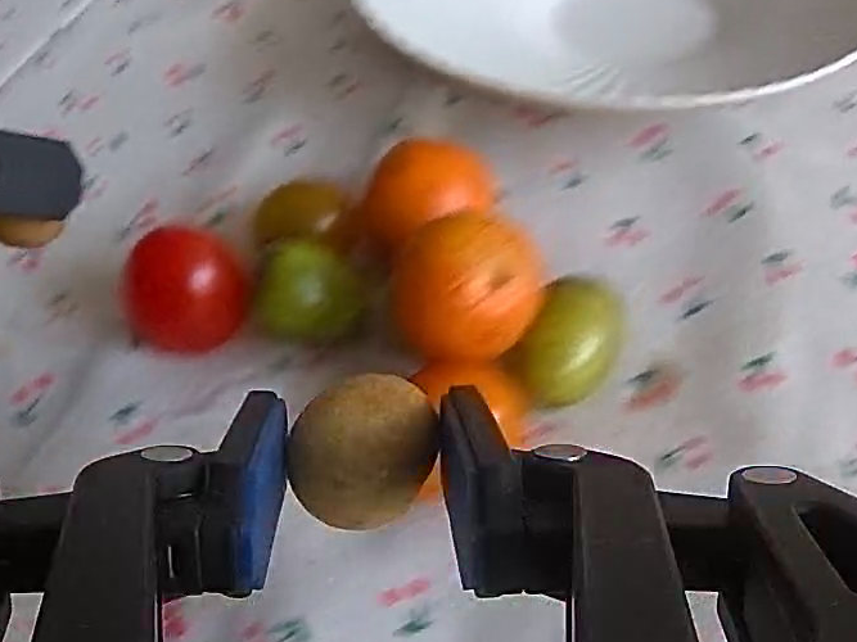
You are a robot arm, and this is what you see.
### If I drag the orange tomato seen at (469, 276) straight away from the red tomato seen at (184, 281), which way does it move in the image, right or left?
right

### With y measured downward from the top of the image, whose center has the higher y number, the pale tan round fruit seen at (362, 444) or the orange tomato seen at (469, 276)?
the pale tan round fruit

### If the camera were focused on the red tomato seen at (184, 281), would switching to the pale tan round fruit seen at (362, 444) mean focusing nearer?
yes

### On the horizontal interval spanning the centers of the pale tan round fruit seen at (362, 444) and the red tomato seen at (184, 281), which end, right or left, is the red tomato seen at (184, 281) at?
left

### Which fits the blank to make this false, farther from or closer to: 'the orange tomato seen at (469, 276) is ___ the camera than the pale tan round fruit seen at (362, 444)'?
closer to

